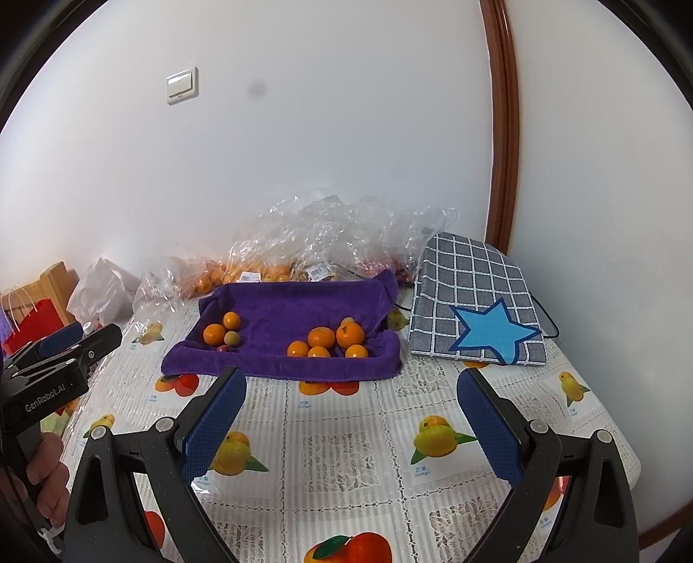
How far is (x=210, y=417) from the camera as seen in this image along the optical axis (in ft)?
0.233

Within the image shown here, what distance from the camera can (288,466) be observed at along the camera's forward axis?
247mm

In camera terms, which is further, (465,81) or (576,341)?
(465,81)

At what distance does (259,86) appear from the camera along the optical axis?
0.445 meters

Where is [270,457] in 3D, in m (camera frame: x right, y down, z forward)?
(-0.092, 0.187, 0.256)

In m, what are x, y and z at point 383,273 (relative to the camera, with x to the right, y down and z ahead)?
(0.064, -0.042, 0.520)

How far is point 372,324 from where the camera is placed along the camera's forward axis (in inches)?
17.71

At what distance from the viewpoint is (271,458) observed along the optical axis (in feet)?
0.835

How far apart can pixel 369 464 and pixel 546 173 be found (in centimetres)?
65.6

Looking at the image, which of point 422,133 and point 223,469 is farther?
point 422,133

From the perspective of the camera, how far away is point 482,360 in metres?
0.355

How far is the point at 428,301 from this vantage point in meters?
0.458

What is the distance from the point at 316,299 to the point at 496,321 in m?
0.337

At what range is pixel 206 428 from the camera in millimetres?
68

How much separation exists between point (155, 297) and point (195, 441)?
55.6cm

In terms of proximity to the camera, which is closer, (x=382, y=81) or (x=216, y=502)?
(x=216, y=502)

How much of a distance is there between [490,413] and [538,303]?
59.7cm

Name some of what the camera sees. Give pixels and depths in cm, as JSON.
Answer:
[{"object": "purple towel", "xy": [303, 312], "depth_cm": 49.1}, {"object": "smaller mixed group", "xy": [221, 332], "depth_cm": 41.3}, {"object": "table", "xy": [347, 455], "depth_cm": 26.1}]
